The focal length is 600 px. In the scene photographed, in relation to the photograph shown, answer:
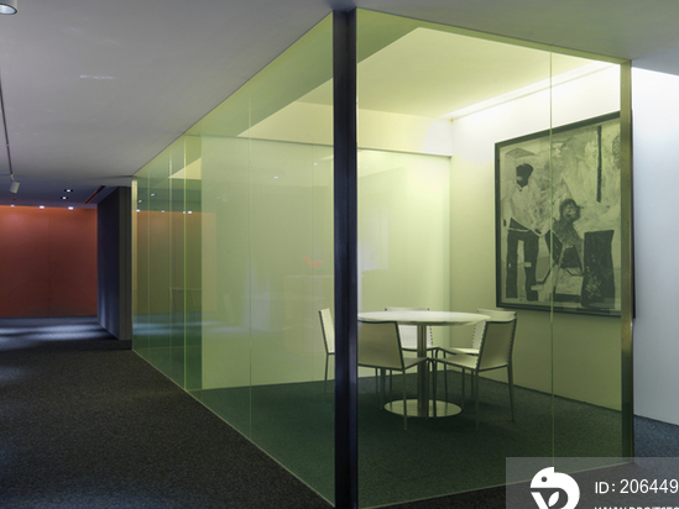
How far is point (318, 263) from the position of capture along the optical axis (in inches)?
148

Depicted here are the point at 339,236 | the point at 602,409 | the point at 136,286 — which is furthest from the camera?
the point at 136,286

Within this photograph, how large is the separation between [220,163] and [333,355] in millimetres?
2507

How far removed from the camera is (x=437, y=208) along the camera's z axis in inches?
145

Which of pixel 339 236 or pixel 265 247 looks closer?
pixel 339 236

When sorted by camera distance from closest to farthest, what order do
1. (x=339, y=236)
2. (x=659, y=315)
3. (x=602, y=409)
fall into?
(x=339, y=236)
(x=602, y=409)
(x=659, y=315)

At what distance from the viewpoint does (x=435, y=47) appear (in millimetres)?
3658

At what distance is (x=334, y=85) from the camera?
352cm

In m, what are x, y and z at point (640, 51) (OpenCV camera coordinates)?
(2.01, -1.36, 4.22)

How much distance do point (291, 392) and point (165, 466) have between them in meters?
1.05

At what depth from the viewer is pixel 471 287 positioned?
12.2ft

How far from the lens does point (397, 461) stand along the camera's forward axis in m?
3.45

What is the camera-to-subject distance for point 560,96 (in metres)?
4.02

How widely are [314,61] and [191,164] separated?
304cm

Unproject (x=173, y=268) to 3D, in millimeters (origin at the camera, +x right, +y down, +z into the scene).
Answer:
(-2026, 174, 7291)

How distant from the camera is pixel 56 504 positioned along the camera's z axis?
134 inches

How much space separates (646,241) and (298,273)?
3.43 metres

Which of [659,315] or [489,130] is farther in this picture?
[659,315]

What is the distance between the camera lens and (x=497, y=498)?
3.60 metres

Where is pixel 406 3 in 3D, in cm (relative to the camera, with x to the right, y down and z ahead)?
(36, -137, 336)

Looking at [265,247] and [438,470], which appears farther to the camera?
[265,247]

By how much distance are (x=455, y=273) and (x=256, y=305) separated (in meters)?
1.62

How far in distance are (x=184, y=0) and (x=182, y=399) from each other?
13.9 ft
